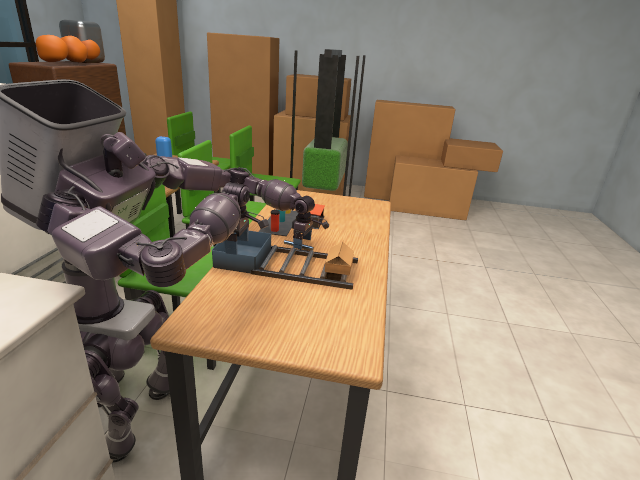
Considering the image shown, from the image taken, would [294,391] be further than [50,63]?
No

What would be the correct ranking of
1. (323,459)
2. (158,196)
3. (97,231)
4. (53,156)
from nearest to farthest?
(97,231), (53,156), (323,459), (158,196)

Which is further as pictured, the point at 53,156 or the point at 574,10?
the point at 574,10

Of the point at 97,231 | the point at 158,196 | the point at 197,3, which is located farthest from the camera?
the point at 197,3

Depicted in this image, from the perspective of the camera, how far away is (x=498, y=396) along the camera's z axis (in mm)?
2116

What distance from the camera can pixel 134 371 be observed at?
82.65 inches

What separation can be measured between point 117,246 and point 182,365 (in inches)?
18.23

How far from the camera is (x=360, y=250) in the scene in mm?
1812

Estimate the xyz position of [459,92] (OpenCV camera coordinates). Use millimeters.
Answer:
(1590, -1681, 4567)

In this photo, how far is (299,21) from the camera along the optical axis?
4.547m

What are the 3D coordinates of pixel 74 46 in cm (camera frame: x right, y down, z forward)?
(-179.1, -141.2, 292.3)

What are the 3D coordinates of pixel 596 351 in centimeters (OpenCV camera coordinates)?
(173.0, 69.8, 250.7)

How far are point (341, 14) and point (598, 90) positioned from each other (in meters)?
2.909

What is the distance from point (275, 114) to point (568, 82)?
3.246m

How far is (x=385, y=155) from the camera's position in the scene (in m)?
4.563

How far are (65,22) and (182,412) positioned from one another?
10.350 feet

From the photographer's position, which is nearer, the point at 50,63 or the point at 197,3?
the point at 50,63

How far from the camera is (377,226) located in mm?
2073

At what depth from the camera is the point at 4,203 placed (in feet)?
4.235

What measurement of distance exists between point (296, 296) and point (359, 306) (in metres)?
0.229

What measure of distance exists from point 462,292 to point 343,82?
232.4 centimetres

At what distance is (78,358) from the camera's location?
3.649 feet

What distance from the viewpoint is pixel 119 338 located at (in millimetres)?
1506
